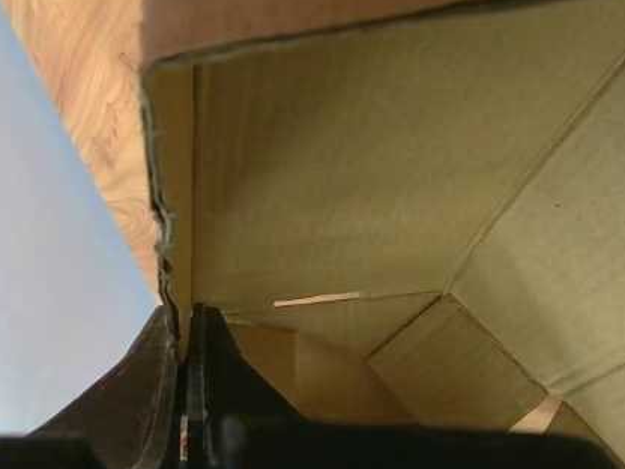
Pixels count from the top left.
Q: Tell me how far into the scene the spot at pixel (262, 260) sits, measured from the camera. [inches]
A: Approximately 6.9 in.
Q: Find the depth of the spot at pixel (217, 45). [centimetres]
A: The depth is 7.1 cm.
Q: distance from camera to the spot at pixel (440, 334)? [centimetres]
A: It's about 22.6 cm away.
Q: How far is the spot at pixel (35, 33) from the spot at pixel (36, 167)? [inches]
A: Roughly 6.9 in.
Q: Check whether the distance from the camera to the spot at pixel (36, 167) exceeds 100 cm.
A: No
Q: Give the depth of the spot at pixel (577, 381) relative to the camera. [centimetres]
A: Around 20.6 cm.
